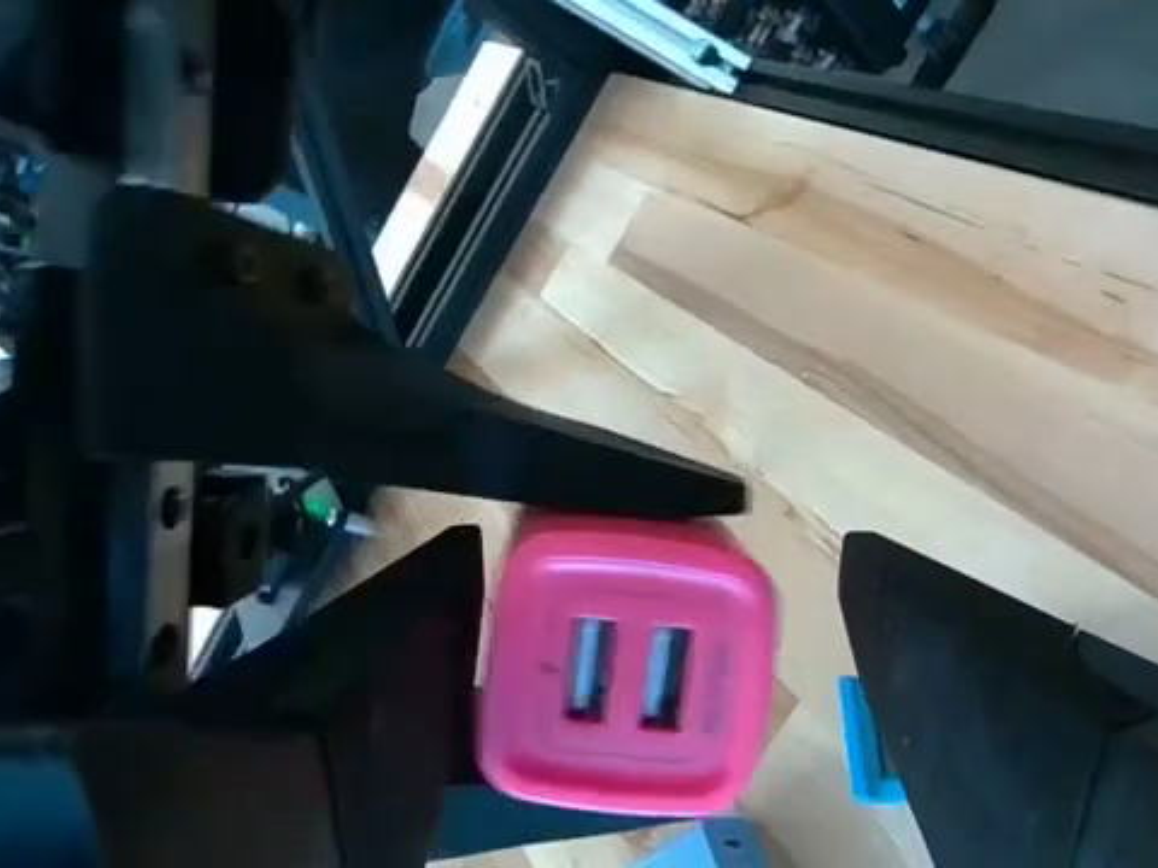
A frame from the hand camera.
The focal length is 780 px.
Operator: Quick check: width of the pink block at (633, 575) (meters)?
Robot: Just about 0.032 meters.
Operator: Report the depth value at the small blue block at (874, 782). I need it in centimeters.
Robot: Roughly 21.7 centimeters from the viewpoint.
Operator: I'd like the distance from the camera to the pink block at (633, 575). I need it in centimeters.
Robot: 8.6 centimeters or so.
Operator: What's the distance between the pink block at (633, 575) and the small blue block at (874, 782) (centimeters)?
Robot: The distance is about 17.0 centimeters.
